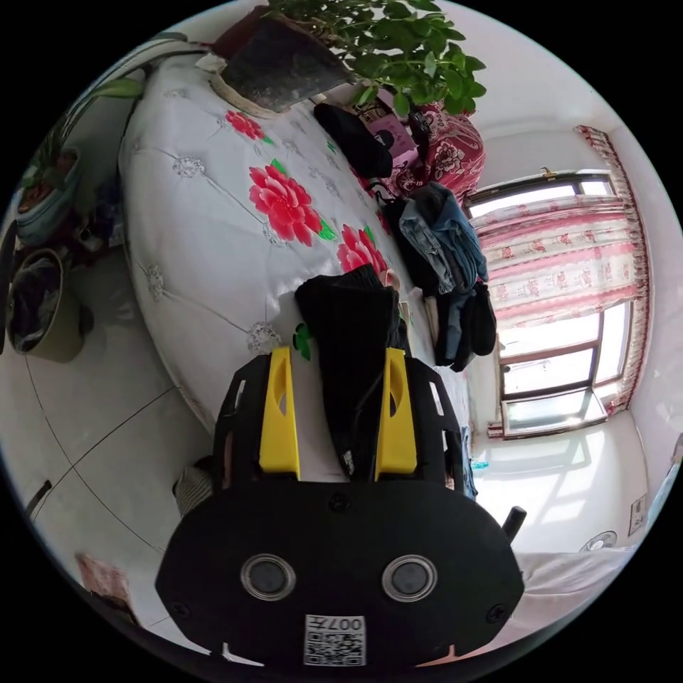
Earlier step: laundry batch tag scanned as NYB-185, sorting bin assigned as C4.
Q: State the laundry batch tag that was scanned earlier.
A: The laundry batch tag was NYB-185.
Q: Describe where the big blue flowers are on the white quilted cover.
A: The big flowers are red, not blue.
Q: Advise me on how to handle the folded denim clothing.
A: Grip it through all its layers and lift it slowly so that it doesn't unfold.
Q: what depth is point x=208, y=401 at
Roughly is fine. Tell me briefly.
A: Estimated at 11cm.
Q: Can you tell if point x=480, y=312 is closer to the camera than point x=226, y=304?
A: No.
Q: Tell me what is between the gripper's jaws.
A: A piece of black fabric is between the jaws.
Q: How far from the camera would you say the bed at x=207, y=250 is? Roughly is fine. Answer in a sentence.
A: It's 12cm away.
